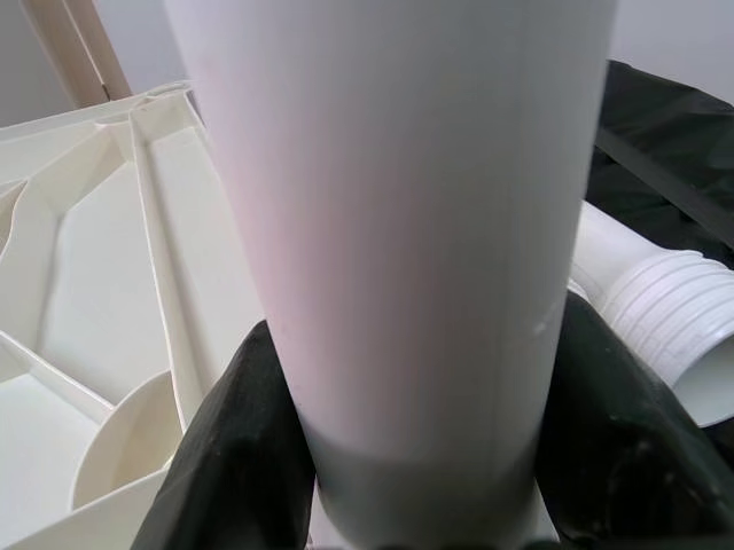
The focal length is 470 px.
1. distance from camera to the spot at (x=471, y=526), in millimetres? Tell me briefly.
Close to 64 millimetres.
2. distance from camera to the spot at (x=259, y=427), in millimetres? Tell me briefly.
Approximately 57 millimetres.
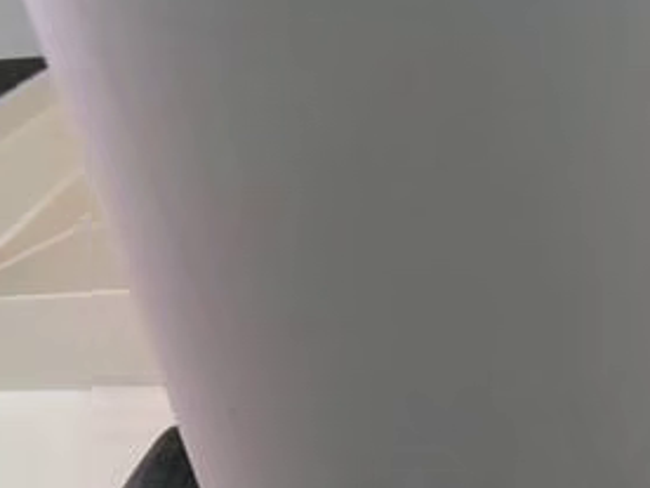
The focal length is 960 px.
3. distance from camera to the spot at (x=507, y=387), in millimetres? Tell me briefly.
Close to 51 millimetres.
4. distance from camera to the spot at (x=257, y=321), in millimetres? Tell me briefly.
Approximately 54 millimetres.
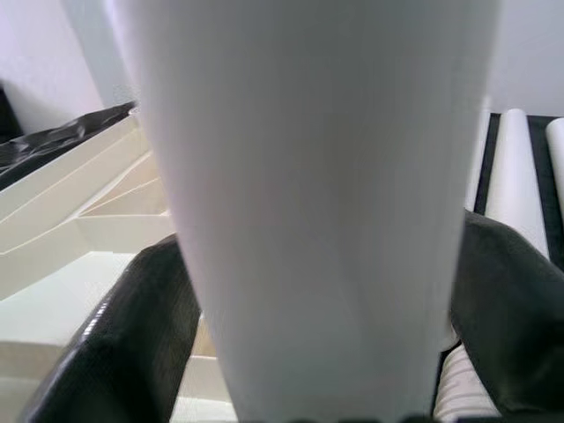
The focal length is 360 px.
5. distance from camera to the spot at (x=122, y=307), in millimetres? Tell me briefly.
Close to 61 millimetres.
6. distance from camera to the spot at (x=63, y=95), in millimetres? Tell me briefly.
Approximately 804 millimetres.
